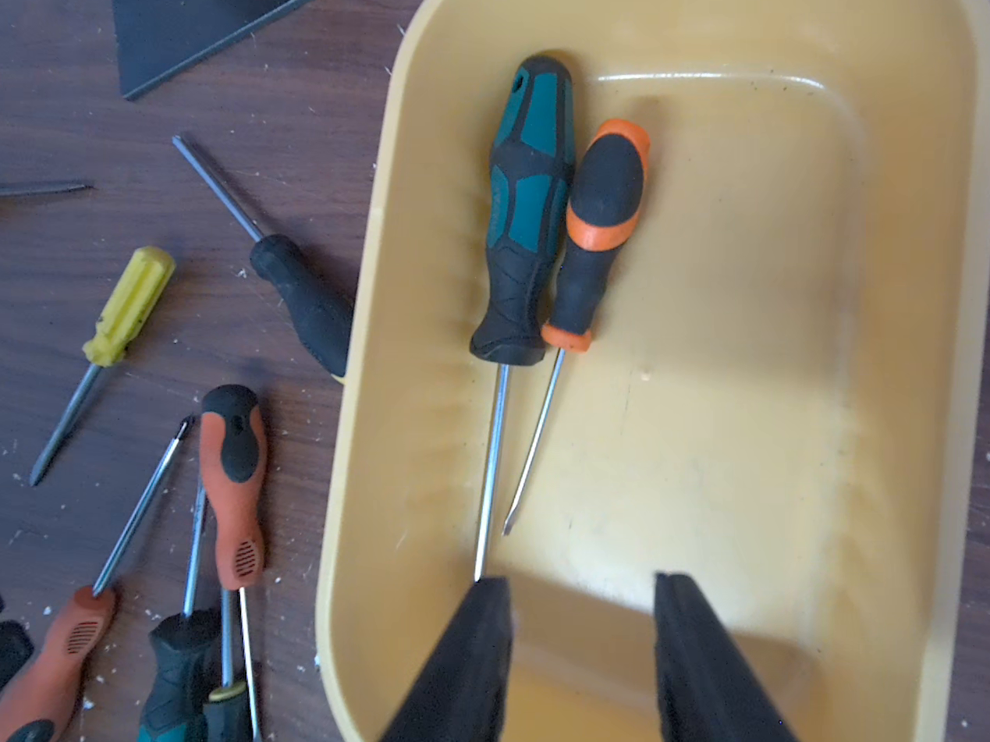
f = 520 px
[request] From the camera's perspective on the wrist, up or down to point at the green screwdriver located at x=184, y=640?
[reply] Down
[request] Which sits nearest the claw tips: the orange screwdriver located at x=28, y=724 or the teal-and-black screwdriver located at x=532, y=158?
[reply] The teal-and-black screwdriver
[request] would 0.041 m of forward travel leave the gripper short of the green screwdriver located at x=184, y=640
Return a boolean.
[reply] True
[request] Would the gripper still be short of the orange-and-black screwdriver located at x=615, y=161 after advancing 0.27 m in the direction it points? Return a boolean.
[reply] False
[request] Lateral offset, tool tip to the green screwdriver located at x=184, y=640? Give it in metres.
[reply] Left: 0.174 m
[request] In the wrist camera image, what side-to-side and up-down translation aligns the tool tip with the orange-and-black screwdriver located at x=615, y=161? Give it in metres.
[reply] Right: 0.018 m / up: 0.049 m
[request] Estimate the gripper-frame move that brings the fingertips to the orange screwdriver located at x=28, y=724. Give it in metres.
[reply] Left: 0.266 m / down: 0.199 m / forward: 0.082 m
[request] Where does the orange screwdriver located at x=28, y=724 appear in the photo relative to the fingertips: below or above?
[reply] Below
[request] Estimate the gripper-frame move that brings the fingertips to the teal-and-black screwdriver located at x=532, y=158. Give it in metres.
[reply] Left: 0.011 m / up: 0.049 m / forward: 0.129 m
